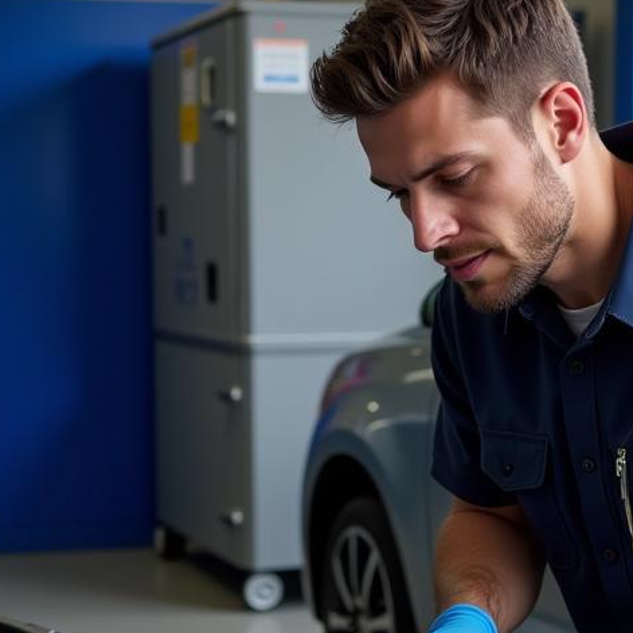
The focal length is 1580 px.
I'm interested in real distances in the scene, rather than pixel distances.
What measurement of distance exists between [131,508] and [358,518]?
3085 mm

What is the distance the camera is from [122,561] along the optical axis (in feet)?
21.3

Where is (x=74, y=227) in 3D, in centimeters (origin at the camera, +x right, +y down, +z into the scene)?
(-101, -37, 664)

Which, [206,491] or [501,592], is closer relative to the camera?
[501,592]

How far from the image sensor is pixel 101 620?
5.41 meters

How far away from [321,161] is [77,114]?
1458 mm

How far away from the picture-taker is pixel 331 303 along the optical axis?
5.68m

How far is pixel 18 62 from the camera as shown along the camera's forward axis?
654 cm

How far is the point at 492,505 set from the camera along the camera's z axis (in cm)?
186

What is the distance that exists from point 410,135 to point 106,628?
4.07 metres

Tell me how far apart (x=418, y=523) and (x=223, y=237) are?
8.04 feet

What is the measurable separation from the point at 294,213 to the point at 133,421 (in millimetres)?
1553

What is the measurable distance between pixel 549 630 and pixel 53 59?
426 cm

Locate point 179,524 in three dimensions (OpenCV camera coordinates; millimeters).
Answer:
(-554, 841, 6338)

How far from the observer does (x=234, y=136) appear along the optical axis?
565 centimetres

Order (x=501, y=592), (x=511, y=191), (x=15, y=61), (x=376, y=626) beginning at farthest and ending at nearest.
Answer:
(x=15, y=61) → (x=376, y=626) → (x=501, y=592) → (x=511, y=191)

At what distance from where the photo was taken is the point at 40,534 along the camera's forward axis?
670cm

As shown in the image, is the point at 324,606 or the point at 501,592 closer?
the point at 501,592

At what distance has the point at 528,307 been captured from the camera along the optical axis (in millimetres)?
1681

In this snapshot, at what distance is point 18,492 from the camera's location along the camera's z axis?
6652 millimetres

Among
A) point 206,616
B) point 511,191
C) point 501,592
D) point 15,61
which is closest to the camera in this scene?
point 511,191

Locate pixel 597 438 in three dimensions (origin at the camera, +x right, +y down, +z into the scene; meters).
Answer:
(0.29, 0.13, 1.61)
